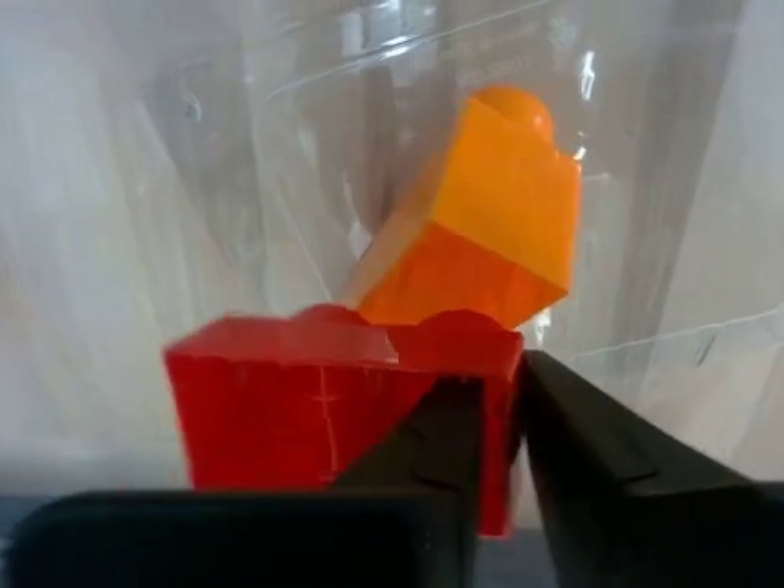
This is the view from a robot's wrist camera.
Which would be the incorrect pick if the instruction was 'take the one on the right in this view', the orange brick at column 489, row 213 or the red brick at column 325, row 407?
(A) the red brick (B) the orange brick
=> (A) the red brick
In this photo, which edge of the red brick at column 325, row 407 faces toward the orange brick at column 489, row 213: right or left?
(A) right (B) left
=> (A) right
